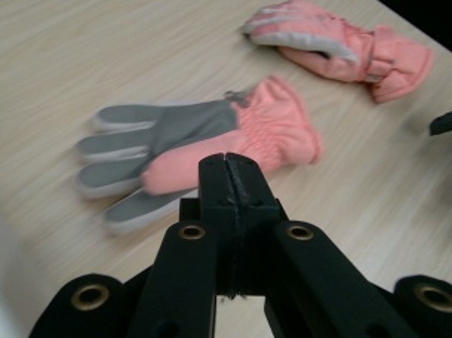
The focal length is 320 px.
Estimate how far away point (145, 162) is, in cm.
26.8
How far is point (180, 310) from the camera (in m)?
0.051
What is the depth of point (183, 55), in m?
0.362
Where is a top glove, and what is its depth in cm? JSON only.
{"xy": [350, 54], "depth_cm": 34.8}
